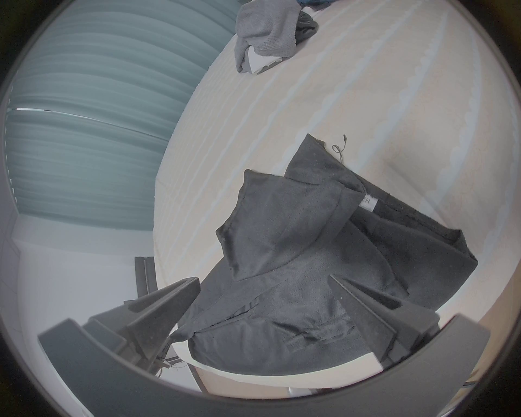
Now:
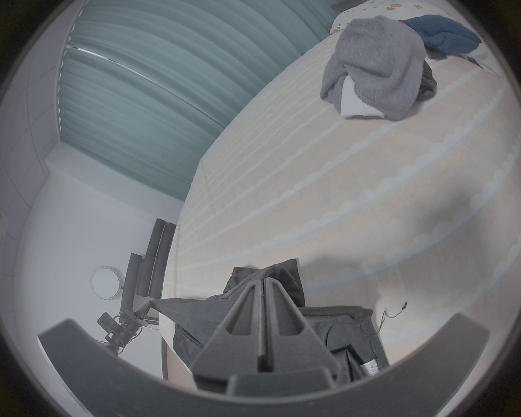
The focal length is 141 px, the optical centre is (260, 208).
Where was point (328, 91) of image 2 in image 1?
[241, 64]
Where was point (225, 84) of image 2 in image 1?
[158, 99]
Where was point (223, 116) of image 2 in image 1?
[164, 130]
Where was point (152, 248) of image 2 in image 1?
[141, 284]
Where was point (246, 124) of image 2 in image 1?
[186, 123]
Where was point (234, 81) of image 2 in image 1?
[165, 94]
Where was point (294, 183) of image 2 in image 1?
[233, 131]
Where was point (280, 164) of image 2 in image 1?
[220, 127]
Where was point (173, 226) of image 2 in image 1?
[154, 258]
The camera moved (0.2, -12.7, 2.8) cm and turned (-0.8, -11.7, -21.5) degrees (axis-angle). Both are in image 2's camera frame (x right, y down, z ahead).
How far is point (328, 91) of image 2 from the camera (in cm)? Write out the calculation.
In image 1: (241, 64)
Lens distortion: too large to triangulate
Depth by eye ≈ 24.4 cm
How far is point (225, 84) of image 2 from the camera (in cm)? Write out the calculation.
In image 1: (158, 99)
Lens distortion: too large to triangulate
Depth by eye ≈ 95.8 cm
